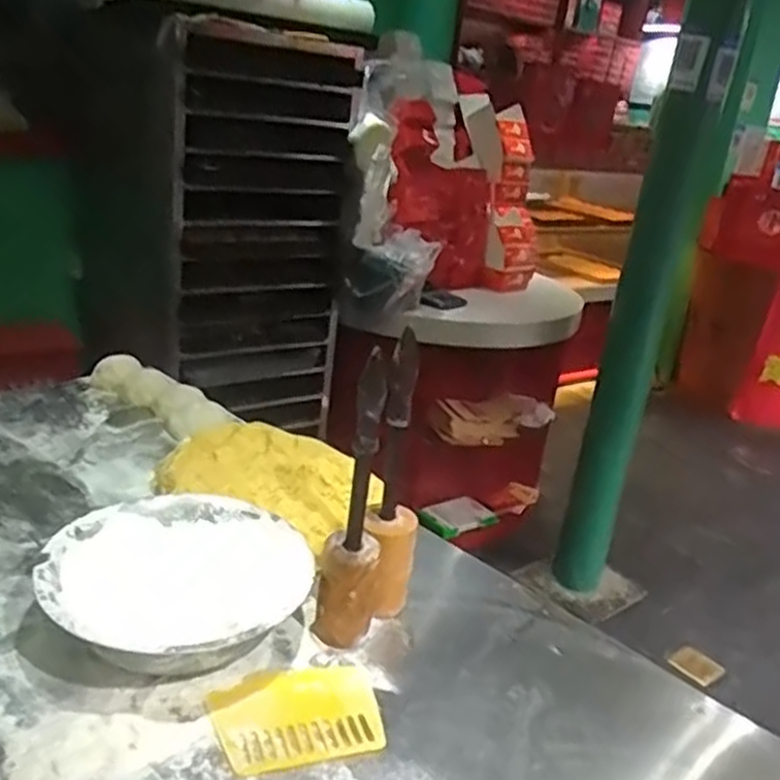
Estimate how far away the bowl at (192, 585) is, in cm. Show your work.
Endpoints: (33, 580), (314, 580)
True span ≈ 30.7 cm
Apparent span = 314 - 33 = 281 px
Focal length ≈ 780 px
Distance = focal length × true span / apparent span = 780 × 30.7 / 281 = 85.2 cm
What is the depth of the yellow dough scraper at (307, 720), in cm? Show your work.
Endpoints: (215, 733), (377, 701)
True span ≈ 15.9 cm
Apparent span = √((377 - 215)² + (733 - 701)²) = 165 px
Distance = focal length × true span / apparent span = 780 × 15.9 / 165 = 75.2 cm
